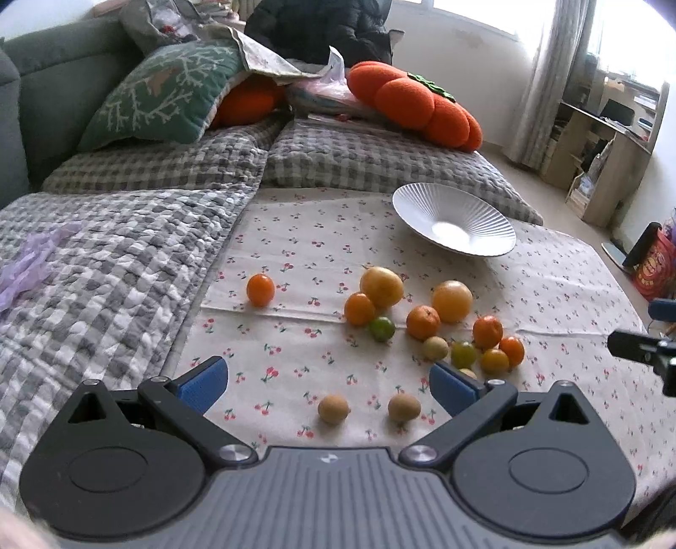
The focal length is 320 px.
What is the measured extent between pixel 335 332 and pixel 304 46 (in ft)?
3.96

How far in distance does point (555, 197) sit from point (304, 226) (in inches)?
88.04

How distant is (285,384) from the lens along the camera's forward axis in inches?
11.15

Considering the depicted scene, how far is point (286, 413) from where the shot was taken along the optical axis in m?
0.26

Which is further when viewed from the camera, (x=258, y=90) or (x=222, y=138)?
(x=258, y=90)

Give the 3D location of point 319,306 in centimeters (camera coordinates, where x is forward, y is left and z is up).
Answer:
(35.9, 1.1, -2.0)

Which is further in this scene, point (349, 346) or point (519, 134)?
point (519, 134)

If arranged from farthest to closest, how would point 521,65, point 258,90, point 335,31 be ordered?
point 521,65 → point 335,31 → point 258,90

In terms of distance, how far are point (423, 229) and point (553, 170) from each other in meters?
2.38

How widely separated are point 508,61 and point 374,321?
2655mm

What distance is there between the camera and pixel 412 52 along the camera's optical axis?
6.000ft

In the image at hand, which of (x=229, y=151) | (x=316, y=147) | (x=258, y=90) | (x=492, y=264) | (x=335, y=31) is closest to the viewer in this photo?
(x=492, y=264)

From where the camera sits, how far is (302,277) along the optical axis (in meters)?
0.39

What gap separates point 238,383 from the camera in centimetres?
27.8

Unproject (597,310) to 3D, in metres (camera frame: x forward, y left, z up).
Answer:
(0.409, -0.481, -0.038)

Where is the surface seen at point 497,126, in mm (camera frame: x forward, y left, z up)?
(2098, -1414, 1354)

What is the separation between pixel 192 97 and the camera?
0.46 m

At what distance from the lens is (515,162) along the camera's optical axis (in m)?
2.18

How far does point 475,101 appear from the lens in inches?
78.94

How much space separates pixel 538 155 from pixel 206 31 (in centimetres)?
247.3

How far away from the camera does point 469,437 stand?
0.06 m

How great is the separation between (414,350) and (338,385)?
0.309 feet
